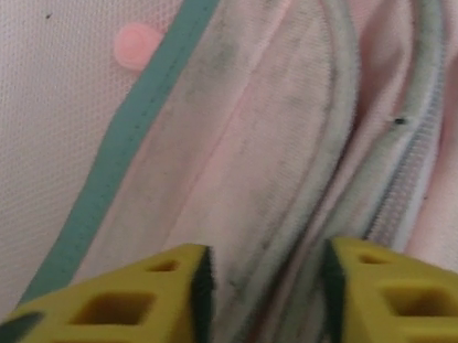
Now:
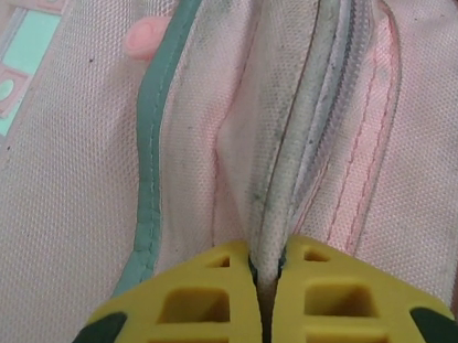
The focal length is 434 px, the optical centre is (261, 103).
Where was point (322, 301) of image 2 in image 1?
on the gripper
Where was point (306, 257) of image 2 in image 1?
on the gripper
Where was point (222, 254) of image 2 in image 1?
on the gripper
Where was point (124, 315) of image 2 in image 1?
on the gripper
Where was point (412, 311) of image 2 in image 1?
on the gripper
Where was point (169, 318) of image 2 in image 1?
on the gripper
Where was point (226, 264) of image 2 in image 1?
on the gripper
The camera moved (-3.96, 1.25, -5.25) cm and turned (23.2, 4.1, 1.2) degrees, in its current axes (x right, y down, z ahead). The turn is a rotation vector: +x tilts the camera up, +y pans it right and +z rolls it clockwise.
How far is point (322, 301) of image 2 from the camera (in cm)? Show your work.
Same point in image 1: it moves with the camera, so can't triangulate
Depth ≈ 7.2 cm
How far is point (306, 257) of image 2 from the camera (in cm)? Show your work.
Same point in image 1: it moves with the camera, so can't triangulate
Depth ≈ 8.0 cm
